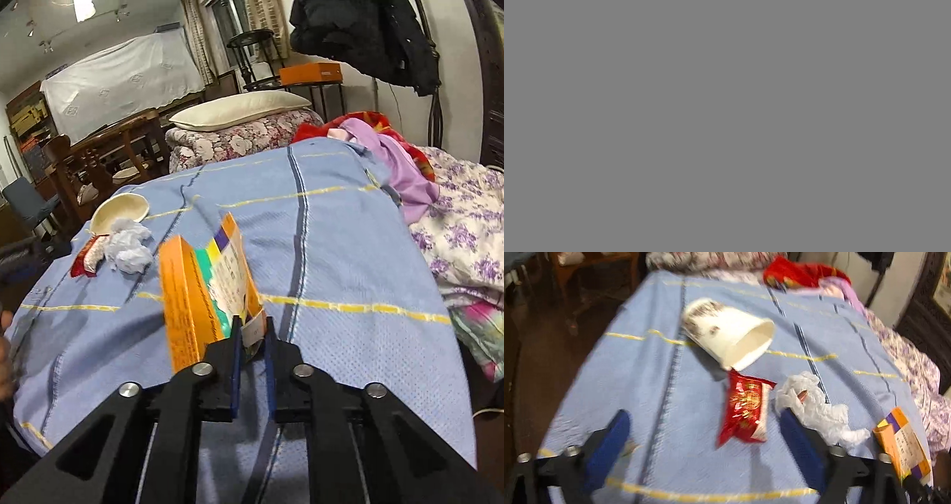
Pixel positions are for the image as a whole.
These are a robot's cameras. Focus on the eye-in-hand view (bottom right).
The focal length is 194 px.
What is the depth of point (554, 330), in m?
0.952
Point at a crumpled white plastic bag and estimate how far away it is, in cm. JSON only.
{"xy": [815, 407], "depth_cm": 13.5}
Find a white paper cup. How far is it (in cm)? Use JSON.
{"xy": [727, 335], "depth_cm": 17.2}
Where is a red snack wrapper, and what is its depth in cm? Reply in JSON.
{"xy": [744, 407], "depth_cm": 14.0}
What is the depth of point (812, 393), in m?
0.142
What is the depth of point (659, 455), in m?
0.129
